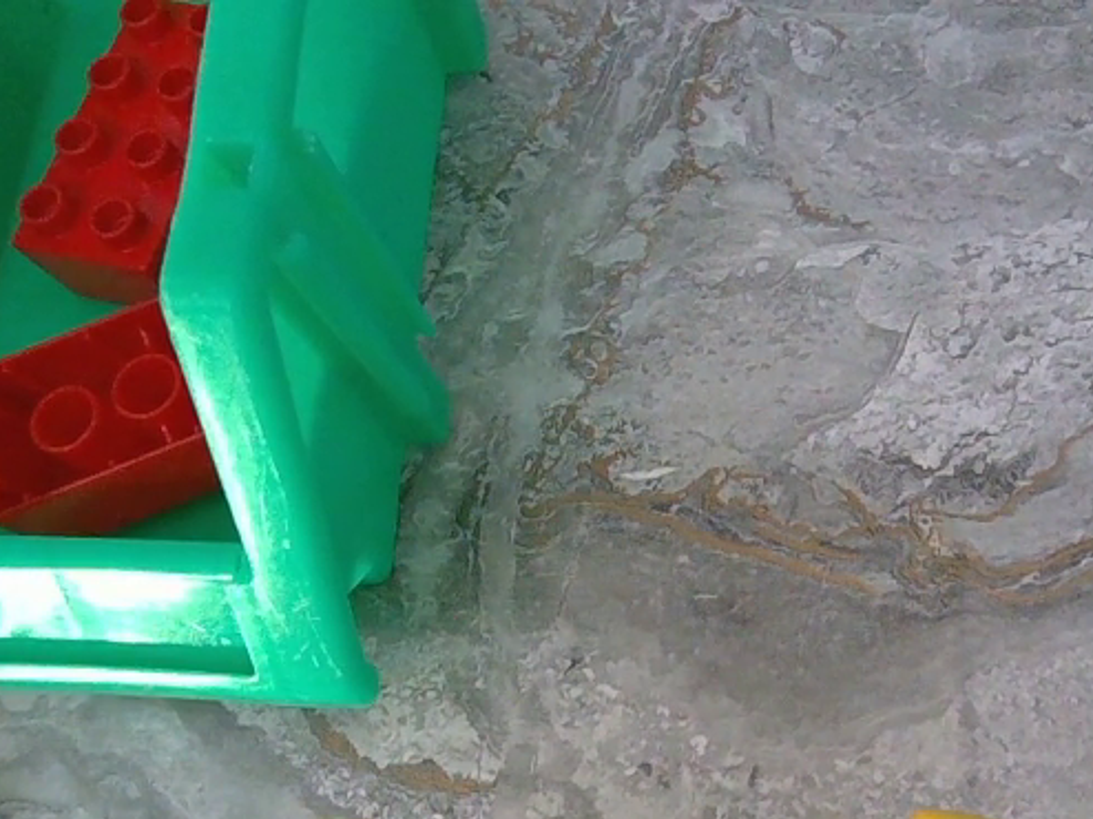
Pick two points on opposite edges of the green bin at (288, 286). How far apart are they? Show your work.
Real size ≈ 8.9 cm
Opposite edges: (204, 45), (204, 696)
Apparent size = 696 - 45 = 651 px
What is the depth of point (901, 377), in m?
0.16
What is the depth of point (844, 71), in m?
0.18
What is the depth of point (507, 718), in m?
0.15
